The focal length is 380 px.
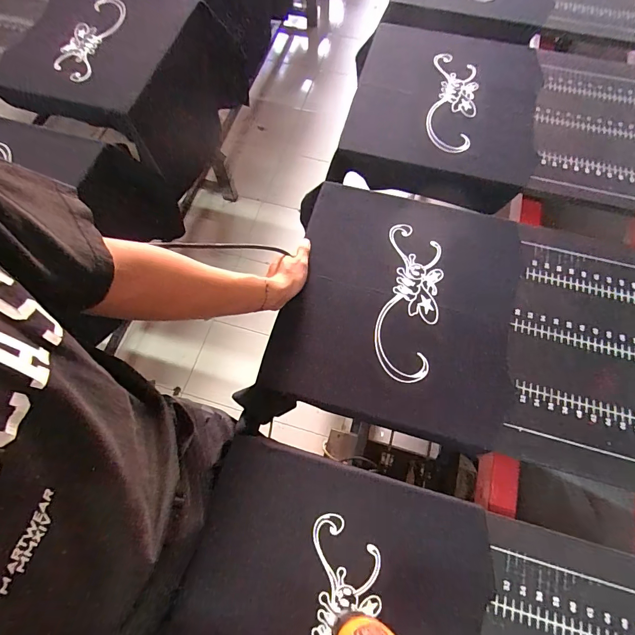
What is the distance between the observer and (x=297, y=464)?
1.739 ft

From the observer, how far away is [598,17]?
905 mm

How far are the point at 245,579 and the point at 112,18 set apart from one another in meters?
1.318

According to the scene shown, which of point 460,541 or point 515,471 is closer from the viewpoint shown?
point 460,541

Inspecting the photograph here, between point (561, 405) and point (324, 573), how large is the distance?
410 mm

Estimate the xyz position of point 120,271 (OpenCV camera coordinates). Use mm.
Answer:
(-204, -48, 390)

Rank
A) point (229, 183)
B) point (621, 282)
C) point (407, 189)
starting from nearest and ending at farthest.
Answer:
point (621, 282), point (407, 189), point (229, 183)

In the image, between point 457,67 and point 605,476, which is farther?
point 457,67

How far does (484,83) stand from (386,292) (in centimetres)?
54.9

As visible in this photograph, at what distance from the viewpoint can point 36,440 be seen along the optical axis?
23.8cm

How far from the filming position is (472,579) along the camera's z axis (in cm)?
47.8

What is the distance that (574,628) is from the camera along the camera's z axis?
0.458m

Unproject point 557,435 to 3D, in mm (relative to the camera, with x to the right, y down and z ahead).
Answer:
(347, 170, 543)

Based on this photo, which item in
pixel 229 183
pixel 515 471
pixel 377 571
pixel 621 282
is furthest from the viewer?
pixel 229 183

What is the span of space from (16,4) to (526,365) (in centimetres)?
156.9

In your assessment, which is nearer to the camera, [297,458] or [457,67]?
[297,458]

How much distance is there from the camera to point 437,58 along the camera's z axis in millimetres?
830

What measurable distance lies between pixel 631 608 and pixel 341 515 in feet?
1.216

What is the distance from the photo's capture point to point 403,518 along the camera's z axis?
1.634ft

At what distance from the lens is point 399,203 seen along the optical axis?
709 millimetres

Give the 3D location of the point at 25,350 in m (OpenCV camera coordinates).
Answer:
(-0.190, 0.022, 0.245)

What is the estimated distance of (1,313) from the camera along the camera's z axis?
0.236m

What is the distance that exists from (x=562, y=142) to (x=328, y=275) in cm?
55.3
